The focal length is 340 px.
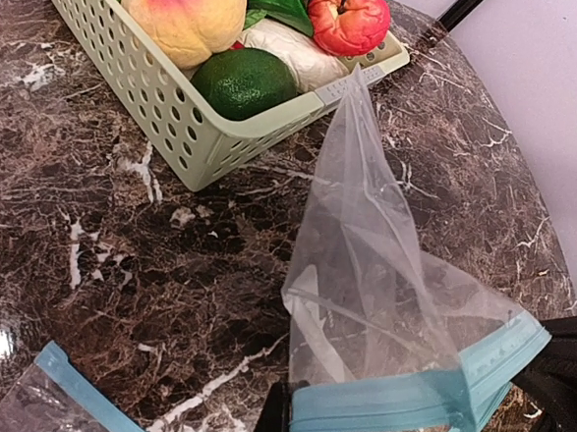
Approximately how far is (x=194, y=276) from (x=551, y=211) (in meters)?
0.679

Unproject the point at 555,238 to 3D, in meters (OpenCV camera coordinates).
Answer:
(0.480, 0.039, 0.473)

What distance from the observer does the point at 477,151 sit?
1.373 feet

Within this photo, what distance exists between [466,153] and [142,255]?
1.313 feet

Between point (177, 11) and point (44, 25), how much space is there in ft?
0.570

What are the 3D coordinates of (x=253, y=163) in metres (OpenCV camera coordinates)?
(-0.026, -0.038, 0.241)

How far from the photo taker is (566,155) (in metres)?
0.494

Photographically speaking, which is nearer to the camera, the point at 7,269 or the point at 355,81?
the point at 7,269

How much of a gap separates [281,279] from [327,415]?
148 millimetres

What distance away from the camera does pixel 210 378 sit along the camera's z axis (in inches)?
6.82

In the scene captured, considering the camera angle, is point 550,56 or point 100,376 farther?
point 550,56

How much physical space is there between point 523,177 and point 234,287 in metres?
0.530

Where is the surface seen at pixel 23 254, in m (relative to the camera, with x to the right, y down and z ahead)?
(-0.150, 0.022, 0.149)

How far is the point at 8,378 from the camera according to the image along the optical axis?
4.76 inches

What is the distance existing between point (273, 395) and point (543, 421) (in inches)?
17.78

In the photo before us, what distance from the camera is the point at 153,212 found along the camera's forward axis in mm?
195

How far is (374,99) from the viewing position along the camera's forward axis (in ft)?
1.125

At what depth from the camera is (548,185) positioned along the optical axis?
534 mm

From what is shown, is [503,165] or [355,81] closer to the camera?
[355,81]

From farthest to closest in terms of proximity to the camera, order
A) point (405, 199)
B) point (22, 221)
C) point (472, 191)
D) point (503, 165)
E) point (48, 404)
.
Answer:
point (503, 165), point (472, 191), point (405, 199), point (22, 221), point (48, 404)

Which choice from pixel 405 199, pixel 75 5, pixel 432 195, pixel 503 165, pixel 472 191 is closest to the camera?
pixel 75 5

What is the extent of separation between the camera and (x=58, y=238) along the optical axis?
16.3cm

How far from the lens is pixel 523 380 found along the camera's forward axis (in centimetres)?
9.7
